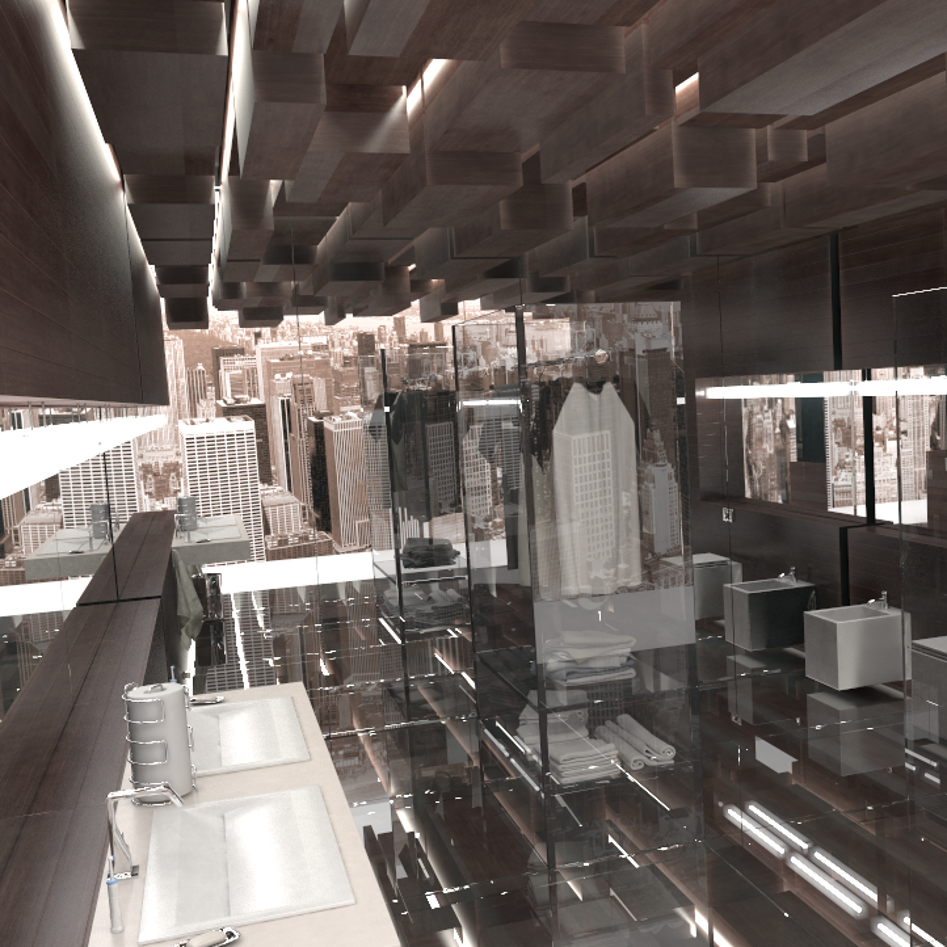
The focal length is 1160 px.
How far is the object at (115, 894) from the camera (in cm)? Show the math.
Endpoints: (111, 858), (116, 933)
Real size ≈ 13.0 cm
Size in the image = √((116 − 111)² + (933 − 858)²) = 75 px
Distance from the camera = focal length × real size ÷ size in the image = 1160 × 13.0 ÷ 75 = 201.1 cm
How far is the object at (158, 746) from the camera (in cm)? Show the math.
Endpoints: (172, 681), (181, 798)
Real size ≈ 27.1 cm
Size in the image = √((181 − 172)² + (798 − 681)²) = 117 px
Distance from the camera = focal length × real size ÷ size in the image = 1160 × 27.1 ÷ 117 = 268.7 cm
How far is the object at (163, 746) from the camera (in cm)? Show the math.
Endpoints: (172, 681), (182, 797)
Real size ≈ 27.1 cm
Size in the image = √((182 − 172)² + (797 − 681)²) = 116 px
Distance from the camera = focal length × real size ÷ size in the image = 1160 × 27.1 ÷ 116 = 271.0 cm
